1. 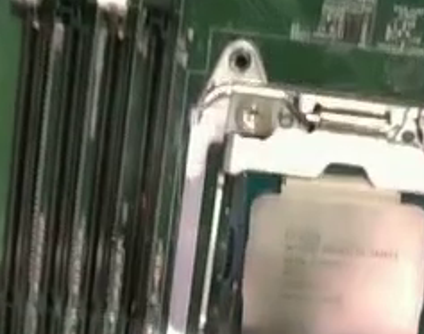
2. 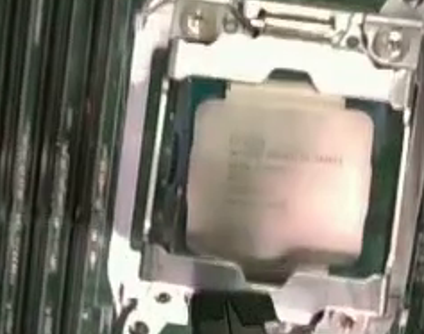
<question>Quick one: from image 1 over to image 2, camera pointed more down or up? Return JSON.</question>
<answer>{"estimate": "down"}</answer>
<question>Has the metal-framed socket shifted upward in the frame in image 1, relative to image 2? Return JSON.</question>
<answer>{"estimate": "no"}</answer>
